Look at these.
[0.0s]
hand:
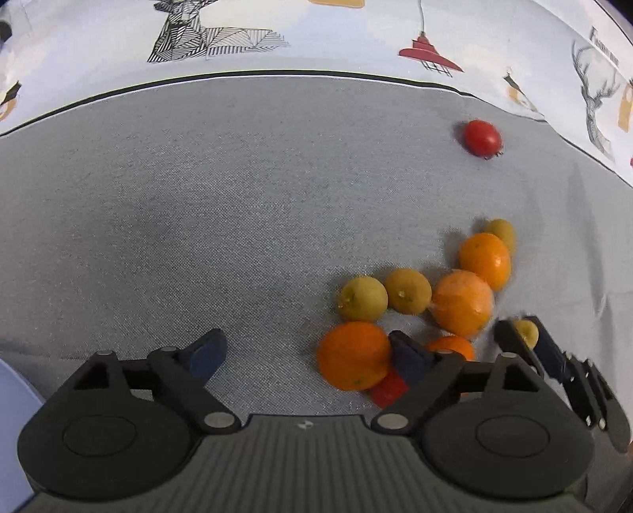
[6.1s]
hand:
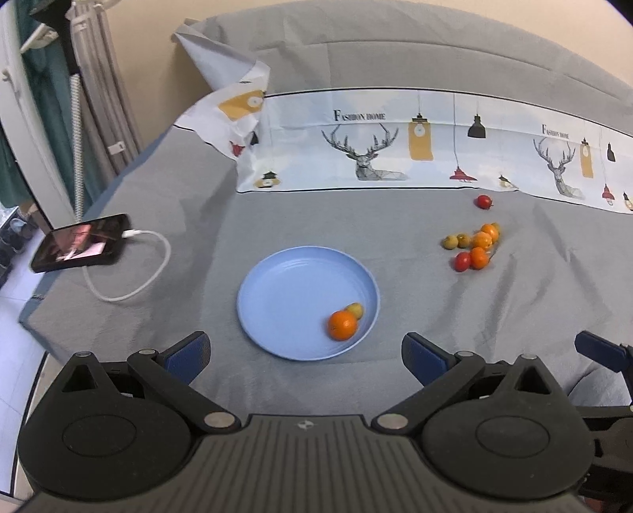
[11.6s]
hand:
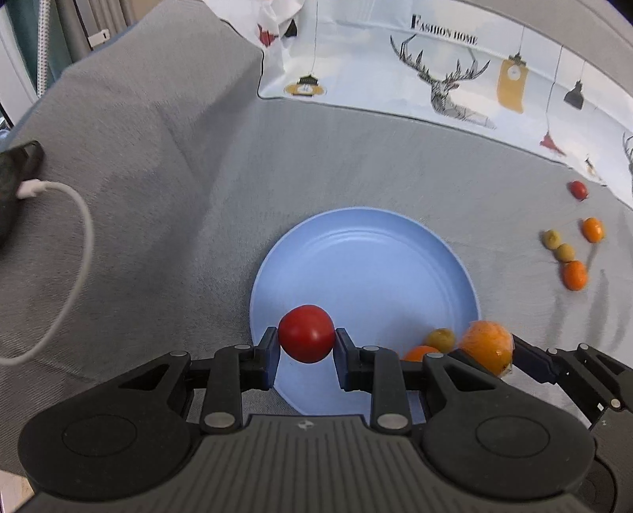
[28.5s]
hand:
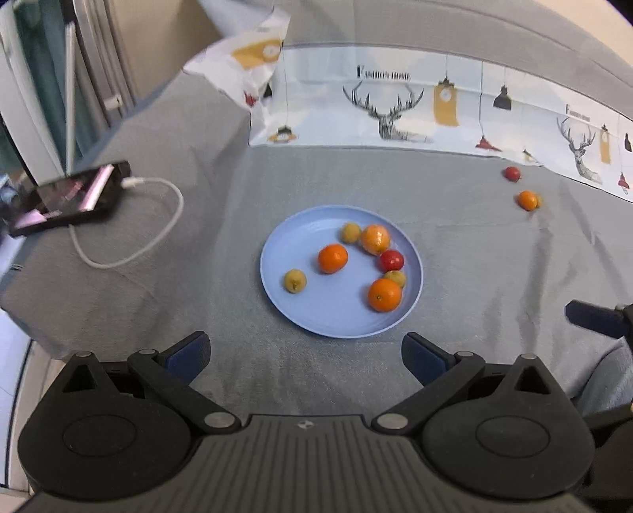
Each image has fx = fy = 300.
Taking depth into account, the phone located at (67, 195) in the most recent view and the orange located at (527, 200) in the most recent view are 69.5 centimetres apart.
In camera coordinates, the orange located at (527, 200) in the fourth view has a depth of 43.5 centimetres.
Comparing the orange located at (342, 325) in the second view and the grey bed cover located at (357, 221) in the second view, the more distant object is the grey bed cover.
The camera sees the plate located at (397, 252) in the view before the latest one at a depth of 26.7 centimetres.
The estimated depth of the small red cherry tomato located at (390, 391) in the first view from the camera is 13.7 centimetres.
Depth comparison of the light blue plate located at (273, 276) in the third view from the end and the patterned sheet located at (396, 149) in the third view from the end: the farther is the patterned sheet.
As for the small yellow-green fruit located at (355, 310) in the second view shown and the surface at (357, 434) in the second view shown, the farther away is the small yellow-green fruit located at (355, 310) in the second view shown.
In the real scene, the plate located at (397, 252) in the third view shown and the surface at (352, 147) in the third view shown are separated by 15.6 centimetres, point to point.
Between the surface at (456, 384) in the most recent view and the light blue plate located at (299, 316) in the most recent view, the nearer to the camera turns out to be the surface at (456, 384) in the most recent view.
